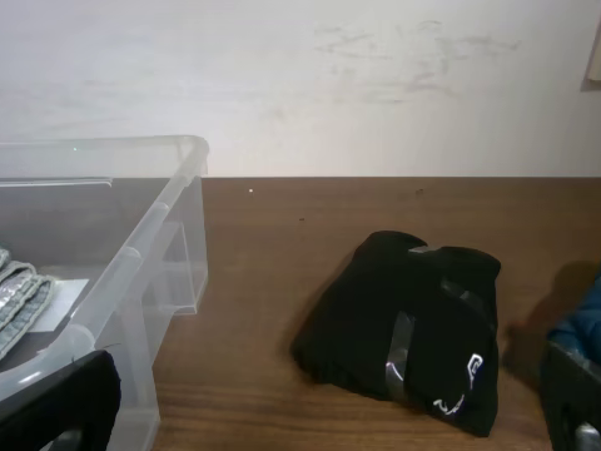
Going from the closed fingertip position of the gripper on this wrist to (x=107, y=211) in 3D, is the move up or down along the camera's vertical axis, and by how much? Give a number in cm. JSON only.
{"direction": "up", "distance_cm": 4.8}

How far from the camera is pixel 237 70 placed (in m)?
0.565

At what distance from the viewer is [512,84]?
0.553 m

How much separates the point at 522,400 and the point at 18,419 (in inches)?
12.05

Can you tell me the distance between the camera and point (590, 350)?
250mm

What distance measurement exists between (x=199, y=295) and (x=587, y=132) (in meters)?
0.588

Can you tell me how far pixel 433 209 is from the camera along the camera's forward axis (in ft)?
1.739

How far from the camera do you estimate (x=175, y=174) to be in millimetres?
287

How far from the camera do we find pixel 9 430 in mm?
62

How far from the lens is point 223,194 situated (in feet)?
1.941

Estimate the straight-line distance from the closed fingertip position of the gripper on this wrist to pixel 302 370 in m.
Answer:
0.228

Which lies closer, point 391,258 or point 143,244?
point 143,244

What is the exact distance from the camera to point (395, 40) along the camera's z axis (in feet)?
1.750

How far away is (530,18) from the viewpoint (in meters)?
0.511

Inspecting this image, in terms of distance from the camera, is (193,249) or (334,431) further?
(193,249)

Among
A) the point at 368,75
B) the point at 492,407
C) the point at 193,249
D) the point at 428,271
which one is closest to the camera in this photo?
the point at 492,407

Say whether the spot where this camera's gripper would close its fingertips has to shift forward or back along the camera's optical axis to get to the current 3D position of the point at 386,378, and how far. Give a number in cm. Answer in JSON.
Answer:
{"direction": "forward", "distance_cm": 16.9}

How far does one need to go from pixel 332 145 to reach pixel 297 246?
211mm

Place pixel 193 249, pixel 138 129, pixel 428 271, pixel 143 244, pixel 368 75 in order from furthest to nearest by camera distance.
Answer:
pixel 138 129 → pixel 368 75 → pixel 193 249 → pixel 428 271 → pixel 143 244

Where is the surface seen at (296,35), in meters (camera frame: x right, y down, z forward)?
(-0.005, -0.252, 0.538)

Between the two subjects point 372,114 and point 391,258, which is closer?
point 391,258

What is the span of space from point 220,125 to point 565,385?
582mm

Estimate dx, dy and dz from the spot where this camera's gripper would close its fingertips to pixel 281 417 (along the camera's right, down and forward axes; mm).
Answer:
(-15, 96, 181)

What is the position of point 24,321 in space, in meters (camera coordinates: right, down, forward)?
(-0.239, 0.083, 0.355)

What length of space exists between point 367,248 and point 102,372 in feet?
1.021

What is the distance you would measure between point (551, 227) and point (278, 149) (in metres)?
0.383

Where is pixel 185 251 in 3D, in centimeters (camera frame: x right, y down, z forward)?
(-9.1, 2.0, 32.6)
